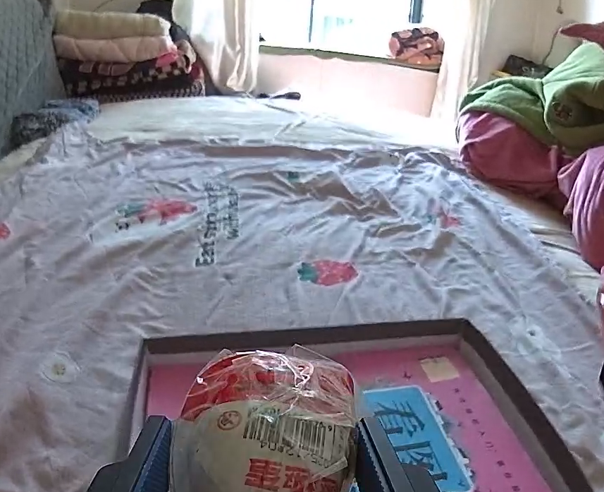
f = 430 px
Is the gap between the camera and point (296, 17) smaller than 4.3 m? Reply YES or NO.

YES

What distance is point (125, 34) from the camera at?

1.58 m

closer one? point (312, 278) / point (65, 463)

point (65, 463)

distance from point (158, 6) to point (296, 17)?

1.26 m

